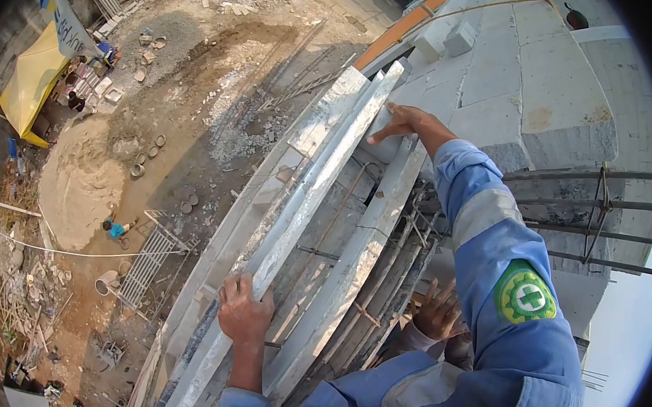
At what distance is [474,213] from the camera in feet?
0.725

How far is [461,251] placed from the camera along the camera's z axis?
0.217m

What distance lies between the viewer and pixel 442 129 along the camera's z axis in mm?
357

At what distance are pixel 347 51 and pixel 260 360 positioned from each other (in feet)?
24.506

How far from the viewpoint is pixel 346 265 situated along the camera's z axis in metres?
0.474

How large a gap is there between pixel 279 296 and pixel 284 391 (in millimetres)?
221

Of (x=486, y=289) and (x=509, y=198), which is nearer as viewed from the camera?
(x=486, y=289)

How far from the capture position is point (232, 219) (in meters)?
2.924

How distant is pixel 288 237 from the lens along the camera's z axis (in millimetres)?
444

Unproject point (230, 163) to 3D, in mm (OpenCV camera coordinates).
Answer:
(-2278, -985, 5368)

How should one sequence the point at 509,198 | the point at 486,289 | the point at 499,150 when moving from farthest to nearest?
1. the point at 499,150
2. the point at 509,198
3. the point at 486,289

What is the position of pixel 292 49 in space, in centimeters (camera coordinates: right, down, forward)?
(-84.8, -423.9, 552.5)

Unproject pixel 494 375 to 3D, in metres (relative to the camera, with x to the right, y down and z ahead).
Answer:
(0.121, 0.115, 0.102)

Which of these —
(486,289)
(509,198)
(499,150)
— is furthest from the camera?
(499,150)

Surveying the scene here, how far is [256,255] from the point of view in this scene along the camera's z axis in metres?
0.485

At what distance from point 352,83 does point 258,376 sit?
27.97 inches

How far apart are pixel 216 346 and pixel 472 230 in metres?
0.476

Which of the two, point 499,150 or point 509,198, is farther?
point 499,150

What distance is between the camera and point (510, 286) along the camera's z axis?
150 millimetres

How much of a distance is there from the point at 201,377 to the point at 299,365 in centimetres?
22.4

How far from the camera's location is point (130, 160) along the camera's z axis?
398.9 cm

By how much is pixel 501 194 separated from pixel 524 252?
7.6 centimetres
